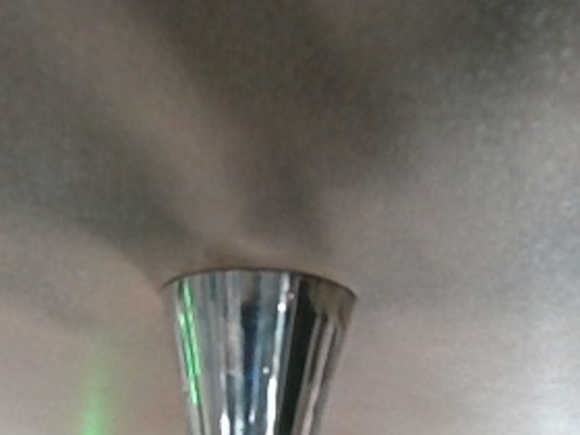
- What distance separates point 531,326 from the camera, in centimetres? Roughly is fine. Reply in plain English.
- Its depth is about 18 cm.
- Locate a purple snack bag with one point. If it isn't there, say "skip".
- skip
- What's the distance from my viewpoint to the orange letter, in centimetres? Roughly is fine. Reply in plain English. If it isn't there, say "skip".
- skip
